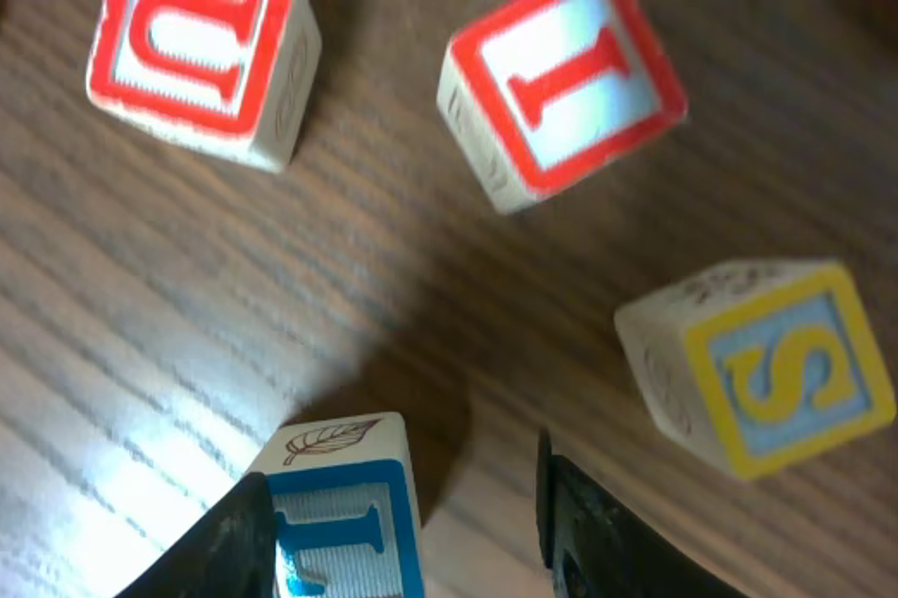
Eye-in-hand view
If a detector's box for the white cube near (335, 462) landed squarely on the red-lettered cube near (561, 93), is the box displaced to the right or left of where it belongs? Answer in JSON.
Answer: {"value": "right"}
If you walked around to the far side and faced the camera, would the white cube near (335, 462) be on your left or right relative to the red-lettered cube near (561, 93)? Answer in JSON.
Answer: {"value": "right"}
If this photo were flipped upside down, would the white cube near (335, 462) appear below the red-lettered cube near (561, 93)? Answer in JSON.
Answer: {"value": "no"}
